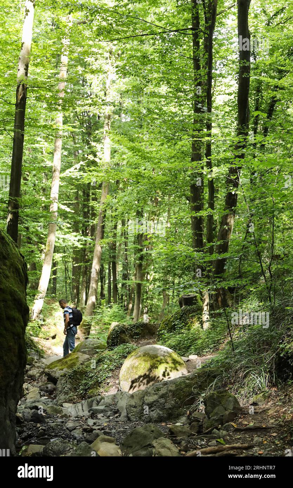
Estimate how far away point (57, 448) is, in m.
3.818
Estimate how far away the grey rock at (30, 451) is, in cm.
384.8
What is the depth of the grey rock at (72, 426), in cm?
512.1
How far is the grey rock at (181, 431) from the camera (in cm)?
423.8
